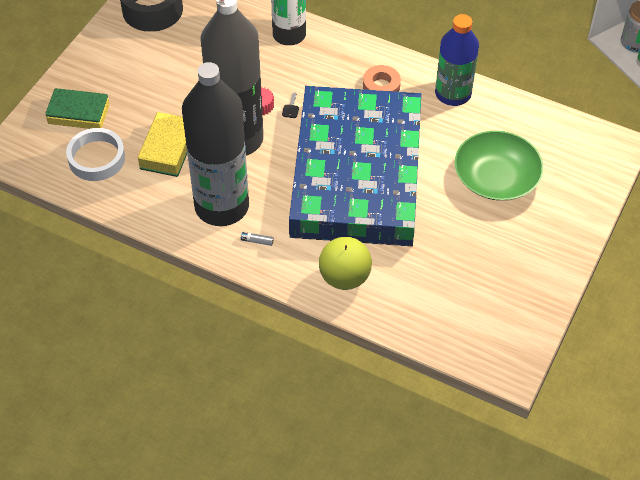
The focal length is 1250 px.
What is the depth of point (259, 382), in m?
2.704
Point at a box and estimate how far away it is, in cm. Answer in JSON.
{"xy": [356, 166], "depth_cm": 198.8}
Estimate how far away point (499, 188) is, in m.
2.022
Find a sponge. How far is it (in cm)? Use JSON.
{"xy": [164, 146], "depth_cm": 203.4}
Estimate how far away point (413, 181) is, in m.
1.971
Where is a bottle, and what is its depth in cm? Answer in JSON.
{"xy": [216, 149], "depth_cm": 182.7}
